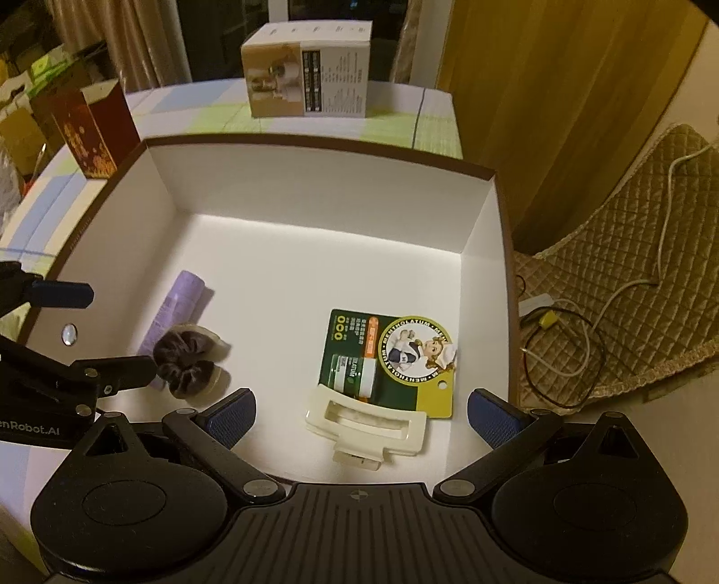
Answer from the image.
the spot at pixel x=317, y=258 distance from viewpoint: 333 mm
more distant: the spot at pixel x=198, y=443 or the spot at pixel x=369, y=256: the spot at pixel x=369, y=256
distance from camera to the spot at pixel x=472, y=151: 642 mm
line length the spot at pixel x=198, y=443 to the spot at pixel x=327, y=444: 197 mm
